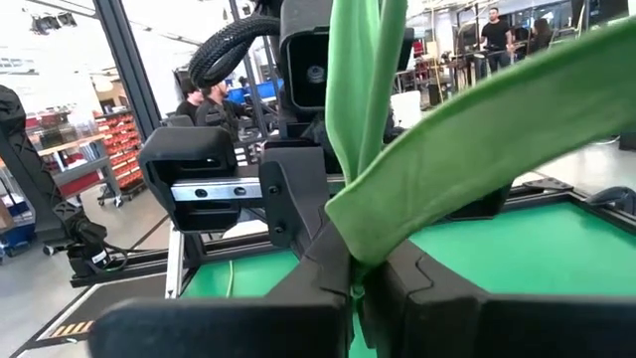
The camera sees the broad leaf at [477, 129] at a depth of 6.0 centimeters.
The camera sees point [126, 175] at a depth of 460.7 centimeters.
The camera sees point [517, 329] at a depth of 3.4 centimeters.
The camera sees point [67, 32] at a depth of 432.6 centimeters.
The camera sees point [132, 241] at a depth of 314.0 centimeters.
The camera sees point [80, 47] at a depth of 442.5 centimeters.
